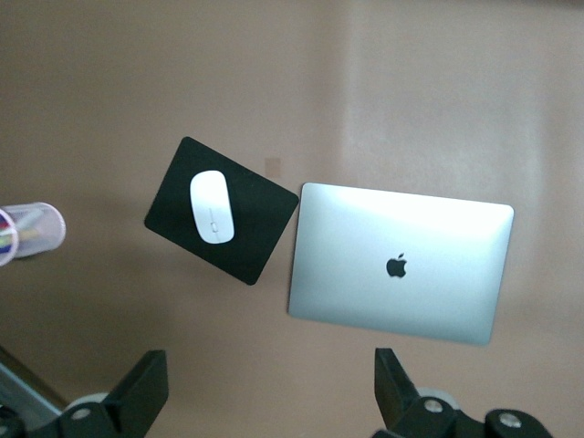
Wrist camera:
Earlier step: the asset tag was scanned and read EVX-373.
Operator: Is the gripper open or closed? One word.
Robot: Open
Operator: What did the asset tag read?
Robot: The asset tag read EVX-373.
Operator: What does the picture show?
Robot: A closed silver laptop, a white mouse on a black mouse pad, and a pen holder lying on its side are on a tan surface, with black gripper fingers at the bottom edge.
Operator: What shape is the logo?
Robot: A bitten apple
Operator: Give me the depth of the laptop at (401, 265). (in mm)
Robot: approx. 522 millimetres
